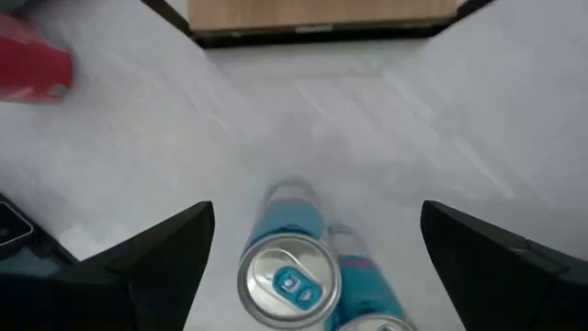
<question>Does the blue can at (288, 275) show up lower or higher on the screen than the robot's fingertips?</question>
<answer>lower</answer>
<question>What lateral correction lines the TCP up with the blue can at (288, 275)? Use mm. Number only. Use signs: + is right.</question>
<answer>-13</answer>
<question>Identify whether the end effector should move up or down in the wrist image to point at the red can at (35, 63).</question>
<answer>up</answer>
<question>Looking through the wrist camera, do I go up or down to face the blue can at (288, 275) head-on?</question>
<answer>down</answer>
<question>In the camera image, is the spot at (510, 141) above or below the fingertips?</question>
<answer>above</answer>
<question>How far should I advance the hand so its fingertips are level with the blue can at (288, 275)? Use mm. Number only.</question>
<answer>23</answer>
